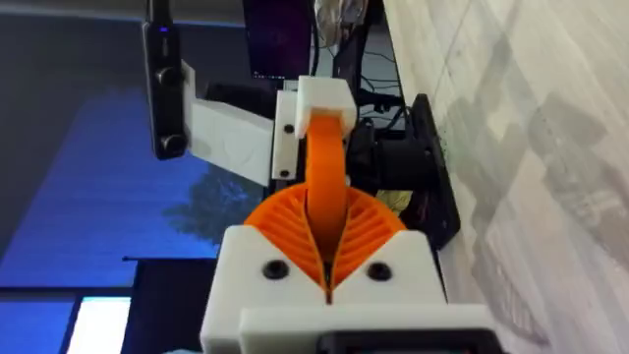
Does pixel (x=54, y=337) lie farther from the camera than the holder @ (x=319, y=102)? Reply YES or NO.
YES.
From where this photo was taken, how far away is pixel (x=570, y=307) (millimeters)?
Looks like 229 mm.
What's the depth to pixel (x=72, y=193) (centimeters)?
Its depth is about 255.2 cm.
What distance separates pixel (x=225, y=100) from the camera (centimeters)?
Estimated at 34.8 cm.
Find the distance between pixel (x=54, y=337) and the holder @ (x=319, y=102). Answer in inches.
Roughly 104.5 in in a straight line.
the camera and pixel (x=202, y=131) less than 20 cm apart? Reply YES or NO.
NO.
